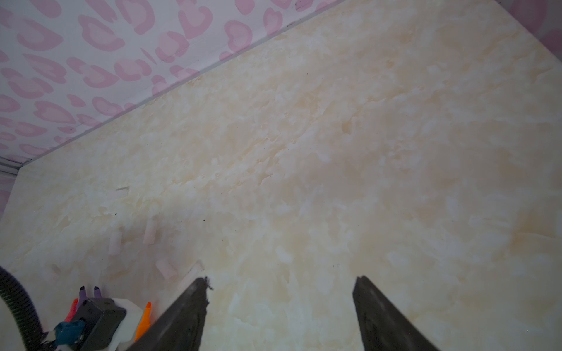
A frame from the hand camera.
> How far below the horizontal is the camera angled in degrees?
63 deg
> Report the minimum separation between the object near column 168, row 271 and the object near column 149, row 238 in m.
0.04 metres
